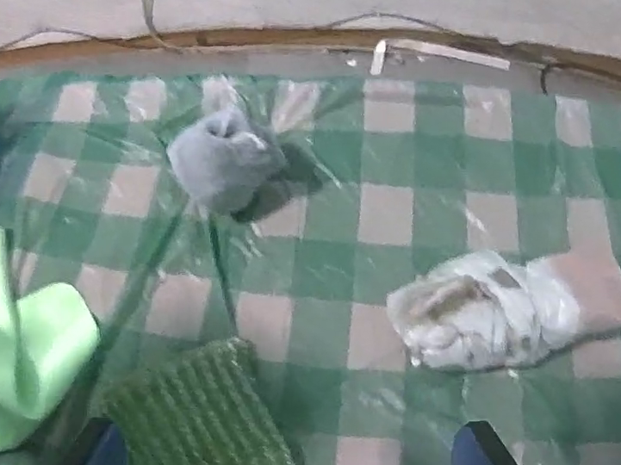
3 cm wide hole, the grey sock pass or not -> nope
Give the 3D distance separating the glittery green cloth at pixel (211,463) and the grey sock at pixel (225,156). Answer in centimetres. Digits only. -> 14.5
